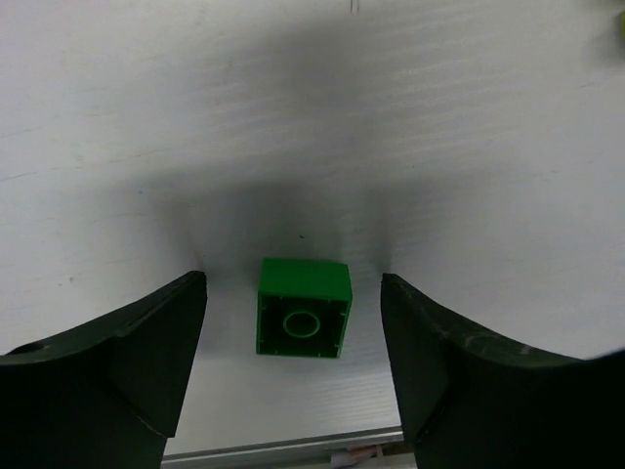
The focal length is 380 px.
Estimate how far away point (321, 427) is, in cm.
21.0
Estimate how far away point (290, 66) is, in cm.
11.1
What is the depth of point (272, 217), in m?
0.138
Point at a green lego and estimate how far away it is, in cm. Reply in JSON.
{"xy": [305, 293], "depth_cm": 12.8}
